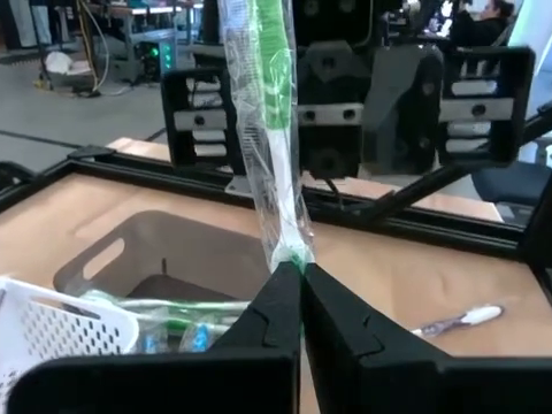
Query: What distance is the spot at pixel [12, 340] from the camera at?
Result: About 30 cm
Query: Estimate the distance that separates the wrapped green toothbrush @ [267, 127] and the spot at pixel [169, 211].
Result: About 47 cm
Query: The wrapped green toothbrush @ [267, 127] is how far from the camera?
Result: About 11 cm
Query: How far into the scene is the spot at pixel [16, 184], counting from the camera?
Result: About 54 cm
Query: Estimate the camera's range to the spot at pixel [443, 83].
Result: About 19 cm
